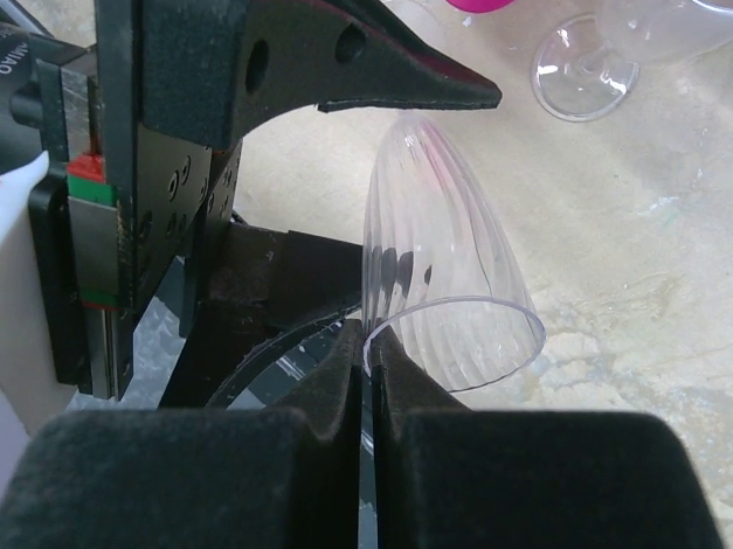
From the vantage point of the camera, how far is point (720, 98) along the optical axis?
0.30 metres

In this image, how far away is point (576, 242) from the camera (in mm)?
340

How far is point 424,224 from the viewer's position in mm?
148

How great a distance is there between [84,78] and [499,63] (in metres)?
0.32

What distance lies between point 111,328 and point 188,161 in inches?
1.63

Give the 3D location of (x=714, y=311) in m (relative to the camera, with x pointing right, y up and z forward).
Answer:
(0.254, -0.027, 0.328)

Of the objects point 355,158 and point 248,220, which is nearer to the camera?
point 355,158

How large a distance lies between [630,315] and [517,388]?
4.08 inches

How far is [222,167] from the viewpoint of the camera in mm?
144

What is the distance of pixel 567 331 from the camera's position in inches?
13.99

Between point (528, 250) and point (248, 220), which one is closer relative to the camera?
point (528, 250)

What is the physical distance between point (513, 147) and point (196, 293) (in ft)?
0.87

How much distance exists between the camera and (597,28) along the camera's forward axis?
307mm

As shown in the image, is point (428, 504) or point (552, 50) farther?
point (552, 50)

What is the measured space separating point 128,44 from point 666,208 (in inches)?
14.11

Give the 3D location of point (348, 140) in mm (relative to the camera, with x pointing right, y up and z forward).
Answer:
(-14, 105, 363)

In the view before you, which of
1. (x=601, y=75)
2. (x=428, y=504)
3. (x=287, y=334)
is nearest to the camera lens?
(x=428, y=504)

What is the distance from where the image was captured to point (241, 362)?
13.9 cm

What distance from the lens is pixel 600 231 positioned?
0.34m

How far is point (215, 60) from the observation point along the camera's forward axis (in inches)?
2.43

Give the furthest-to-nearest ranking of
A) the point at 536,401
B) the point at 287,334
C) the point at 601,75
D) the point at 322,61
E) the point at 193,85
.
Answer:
the point at 536,401
the point at 601,75
the point at 287,334
the point at 322,61
the point at 193,85

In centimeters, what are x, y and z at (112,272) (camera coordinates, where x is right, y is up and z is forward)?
(-5.0, 0.0, 8.9)
